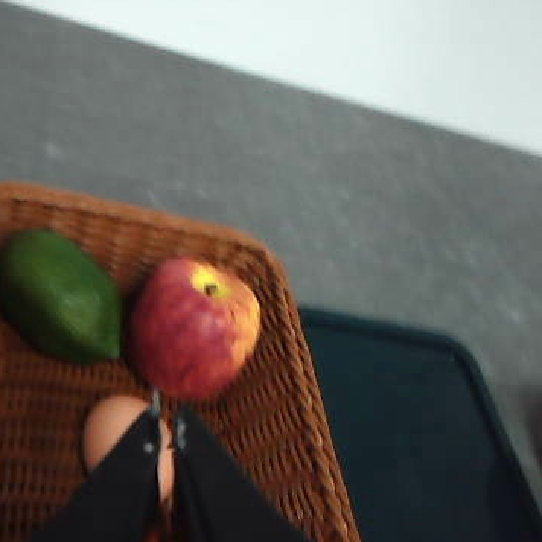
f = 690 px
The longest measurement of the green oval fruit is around 8 cm.
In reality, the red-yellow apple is 6 cm wide.
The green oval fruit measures 6 cm across.
